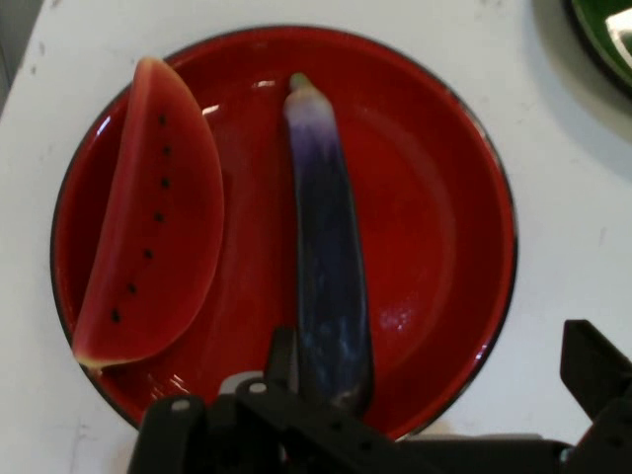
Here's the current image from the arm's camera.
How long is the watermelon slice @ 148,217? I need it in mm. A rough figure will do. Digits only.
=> 140
